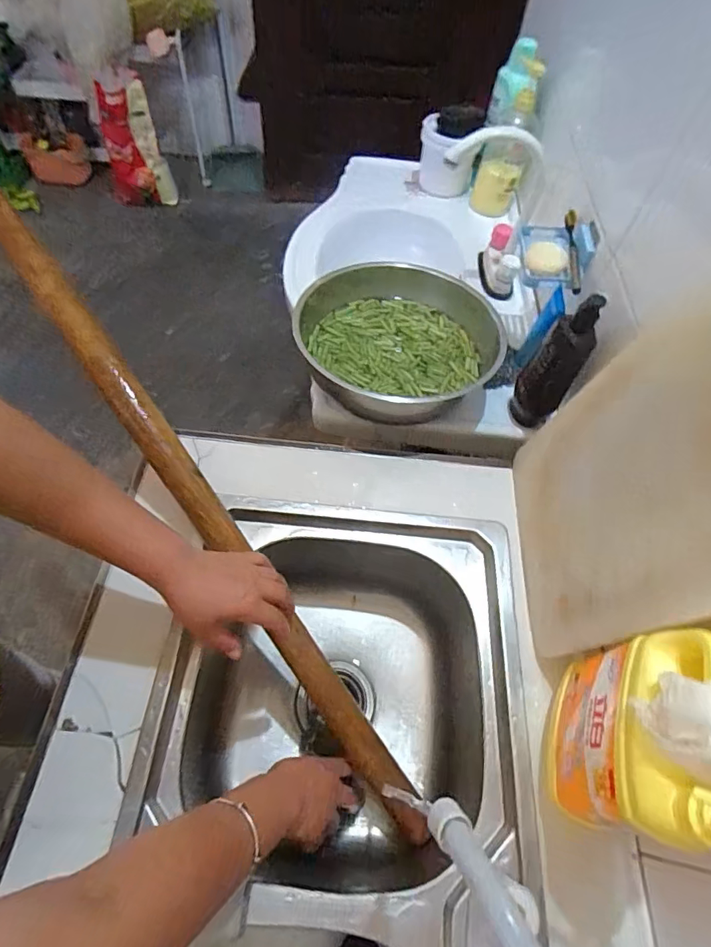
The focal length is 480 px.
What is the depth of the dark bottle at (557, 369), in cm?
67.5
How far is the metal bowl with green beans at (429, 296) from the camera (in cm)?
74.5
